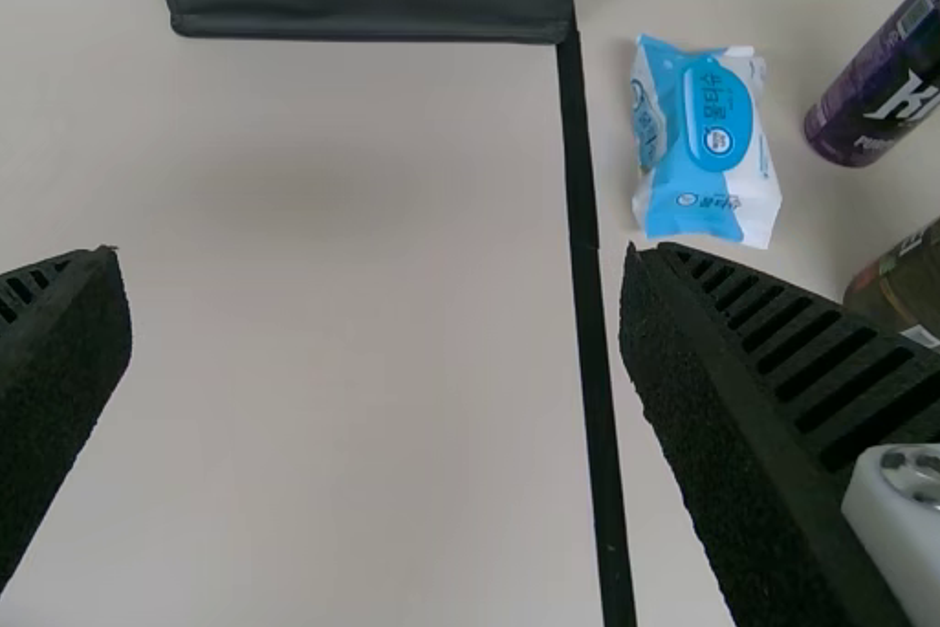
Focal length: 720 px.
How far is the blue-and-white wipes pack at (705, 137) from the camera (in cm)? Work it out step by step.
Real size ~ 12.1 cm
Edge pixels: (705, 53), (707, 234)
Apparent size = sqrt((707 - 705)**2 + (234 - 53)**2) = 181 px
Distance = focal length * real size / apparent size = 720 * 12.1 / 181 = 48.1 cm
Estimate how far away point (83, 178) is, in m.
0.492
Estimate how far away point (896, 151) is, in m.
0.510
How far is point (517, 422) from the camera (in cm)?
42.6
